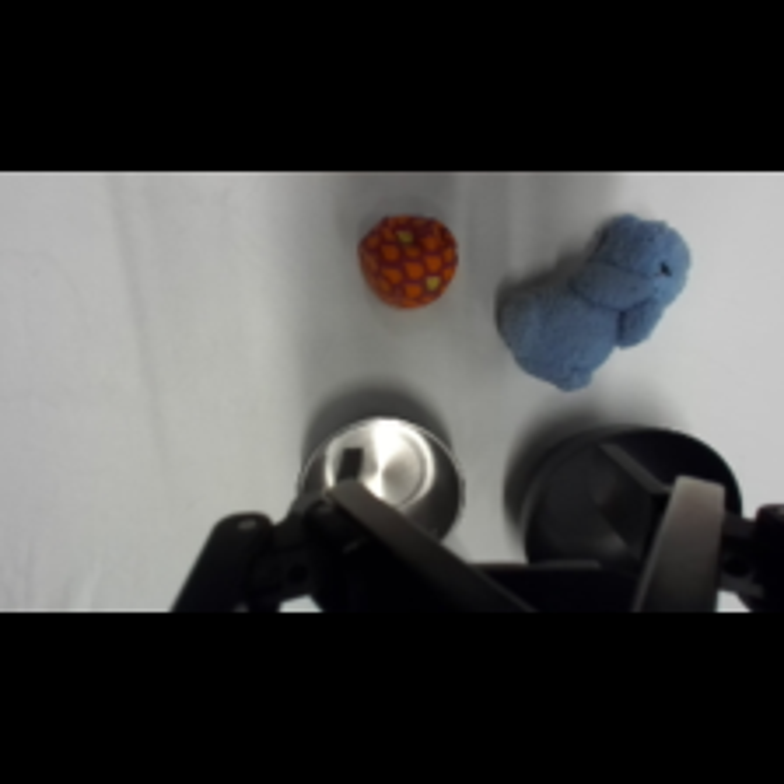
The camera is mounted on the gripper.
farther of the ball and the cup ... the cup
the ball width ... 6.5cm
